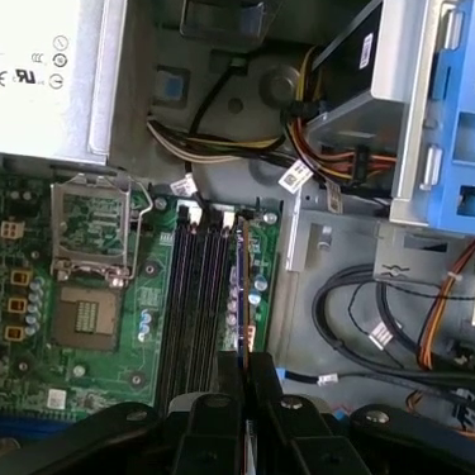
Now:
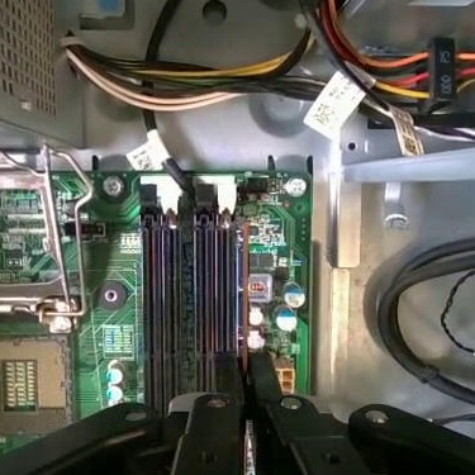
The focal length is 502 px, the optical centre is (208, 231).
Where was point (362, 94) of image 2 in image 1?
[312, 173]
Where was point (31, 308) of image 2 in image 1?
[101, 270]
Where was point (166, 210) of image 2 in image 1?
[192, 222]
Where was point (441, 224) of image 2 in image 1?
[358, 252]
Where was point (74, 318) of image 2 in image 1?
[126, 280]
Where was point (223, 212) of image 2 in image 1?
[225, 227]
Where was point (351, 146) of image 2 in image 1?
[307, 197]
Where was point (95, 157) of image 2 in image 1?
[150, 183]
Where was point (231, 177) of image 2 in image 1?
[232, 207]
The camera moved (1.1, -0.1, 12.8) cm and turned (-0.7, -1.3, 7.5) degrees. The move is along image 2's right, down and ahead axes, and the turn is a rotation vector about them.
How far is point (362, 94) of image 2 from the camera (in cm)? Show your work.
In image 1: (312, 173)
Lens distortion: small
Corrected for the turn = (312, 173) rotated by (0.7, 1.3, -7.5) degrees = (315, 153)
Disparity in y = 153 − 94 = 59 px
Pixels from centre = 153 − 231 = -78 px
Depth = (focal length × move down − pixels from centre × move ahead) / disparity = (502 × (-0.1) − (-78) × 12.8) / 59 = (-50.2 − (-998.4)) / 59 = 948.2 / 59 = 16.1 cm
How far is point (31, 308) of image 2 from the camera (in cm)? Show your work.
In image 1: (101, 270)
Lens distortion: small
Corrected for the turn = (101, 270) rotated by (0.7, 1.3, -7.5) degrees = (118, 277)
Disparity in x = 118 − 31 = 87 px
Pixels from centre = 118 − 208 = -90 px
Depth = (focal length × move right − pixels from centre × move ahead) / disparity = (502 × 1.1 − (-90) × 12.8) / 87 = (552.2 − (-1152)) / 87 = 1704.2 / 87 = 19.6 cm
